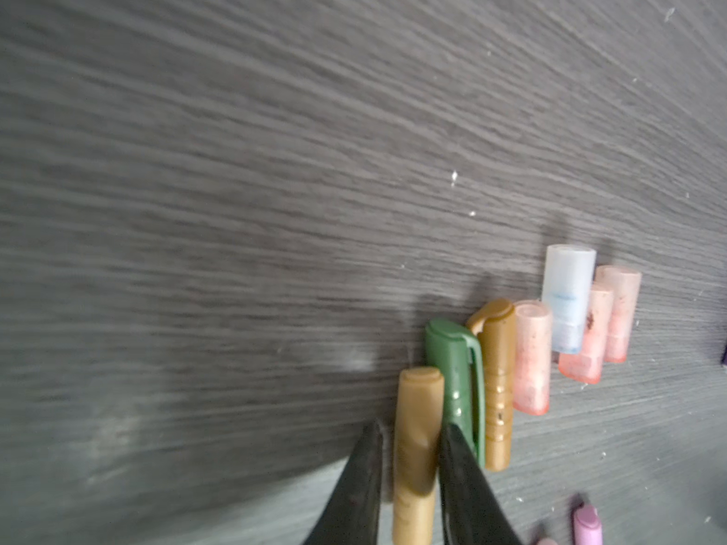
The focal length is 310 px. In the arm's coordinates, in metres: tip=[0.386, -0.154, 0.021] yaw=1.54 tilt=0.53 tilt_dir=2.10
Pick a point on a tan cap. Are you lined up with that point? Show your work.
Tan cap: at (417, 396)
Spot straight below the gripper: (406, 446)
Gap right in the image ≈ 0.000 m
Gap up in the image ≈ 0.018 m
Image right, in the arm's axes = (cos(yaw), sin(yaw)) = (cos(1.54), sin(1.54)) = (0.031, 1.000)
Image up, in the arm's axes = (-sin(yaw), cos(yaw)) = (-1.000, 0.031)
Move = gap right · image right + gap up · image up = 0.000 · (0.031, 1.000) + 0.018 · (-1.000, 0.031) = (-0.018, 0.001) m
Goal = tip + move = (0.386, -0.154) + (-0.018, 0.001) = (0.368, -0.153) m
Distance to move = √((-0.018)² + 0.001²) = 0.018 m
Lined up (within 0.02 m)? 0.018 < 0.02, so yes
